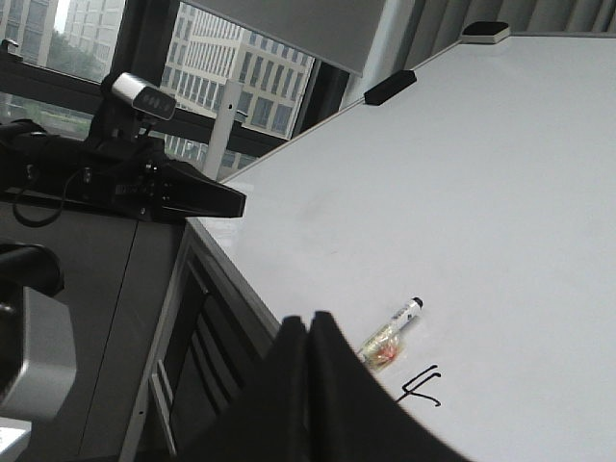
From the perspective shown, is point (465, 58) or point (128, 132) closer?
point (128, 132)

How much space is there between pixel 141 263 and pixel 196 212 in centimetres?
78.1

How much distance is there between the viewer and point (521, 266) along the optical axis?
0.538 m

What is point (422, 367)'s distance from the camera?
0.485 m

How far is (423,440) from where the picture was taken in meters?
0.065

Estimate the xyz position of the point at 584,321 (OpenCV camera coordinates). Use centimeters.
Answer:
(26.2, 9.7, 45.6)

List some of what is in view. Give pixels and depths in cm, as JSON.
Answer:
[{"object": "marker", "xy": [394, 332], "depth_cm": 52.4}]

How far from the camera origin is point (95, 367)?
1161 mm

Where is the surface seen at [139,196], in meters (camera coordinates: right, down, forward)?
(-0.140, -0.020, 0.384)

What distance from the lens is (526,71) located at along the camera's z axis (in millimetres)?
909

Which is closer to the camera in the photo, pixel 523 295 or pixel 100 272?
pixel 523 295

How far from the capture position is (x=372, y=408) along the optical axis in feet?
0.240

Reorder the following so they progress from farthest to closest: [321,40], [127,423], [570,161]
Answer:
[321,40]
[127,423]
[570,161]

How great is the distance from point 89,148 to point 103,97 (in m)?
0.045

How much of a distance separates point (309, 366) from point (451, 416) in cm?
39.6

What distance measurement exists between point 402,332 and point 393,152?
41.3 cm

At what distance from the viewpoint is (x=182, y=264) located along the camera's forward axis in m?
1.070

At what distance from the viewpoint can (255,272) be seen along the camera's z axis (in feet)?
2.382
